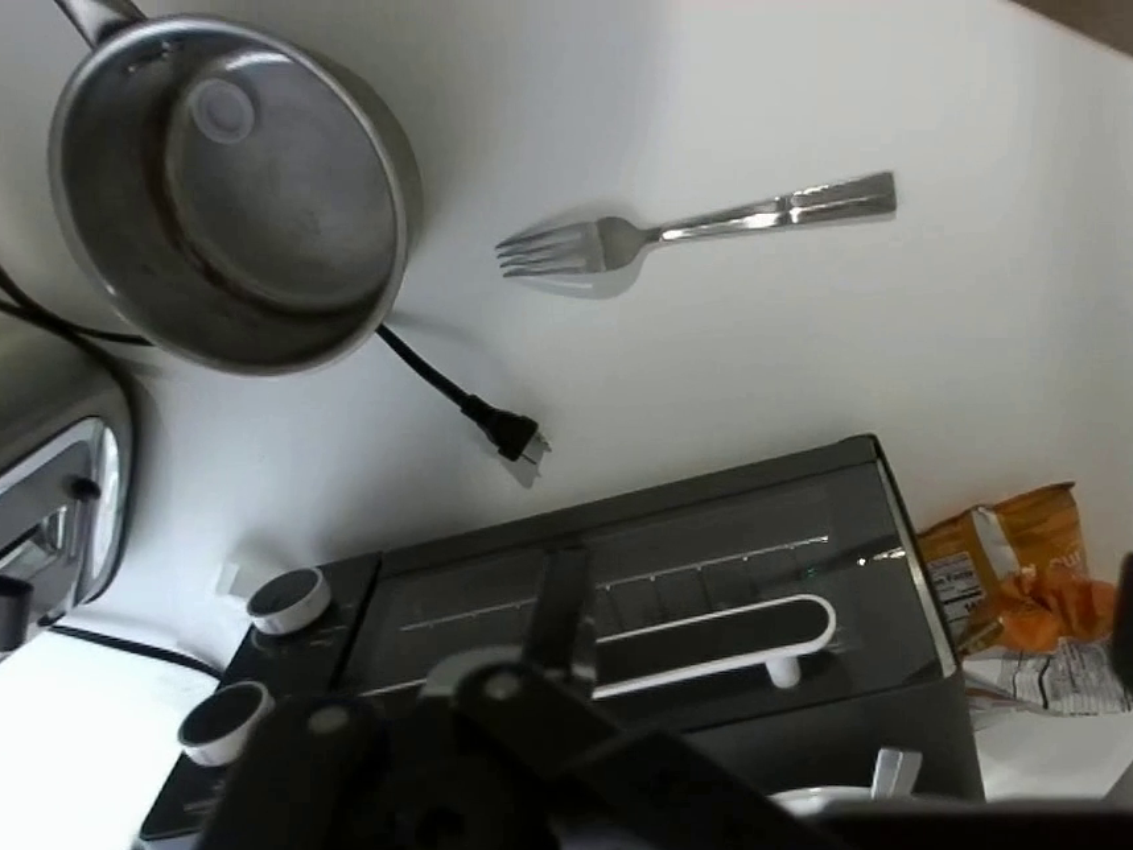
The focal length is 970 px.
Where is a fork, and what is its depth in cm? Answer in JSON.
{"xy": [696, 235], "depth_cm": 50.1}
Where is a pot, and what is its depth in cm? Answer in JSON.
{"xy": [108, 238], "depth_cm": 44.6}
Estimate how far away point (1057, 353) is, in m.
0.521
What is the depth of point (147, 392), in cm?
54.5
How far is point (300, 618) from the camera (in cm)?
50.7
